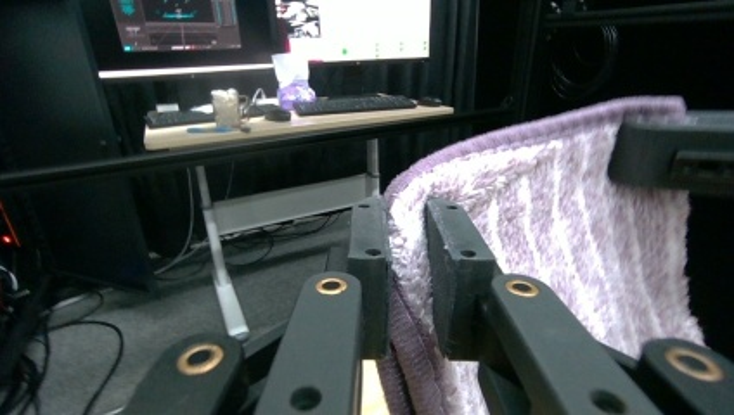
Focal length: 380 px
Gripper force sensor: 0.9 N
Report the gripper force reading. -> 0.9 N
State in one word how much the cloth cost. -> Unknown
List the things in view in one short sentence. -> A gripper, a striped cloth, a desk, two screens, keyboards, a mouse and some cables are in view.
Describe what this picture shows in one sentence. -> A dark gripper holds a purple and white striped cloth in front of a desk with screens and keyboards on it.
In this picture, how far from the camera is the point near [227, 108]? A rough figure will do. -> Around 1.1 m.
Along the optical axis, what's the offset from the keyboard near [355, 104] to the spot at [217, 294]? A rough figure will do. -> The spot at [217, 294] sits 0.2 m further back.
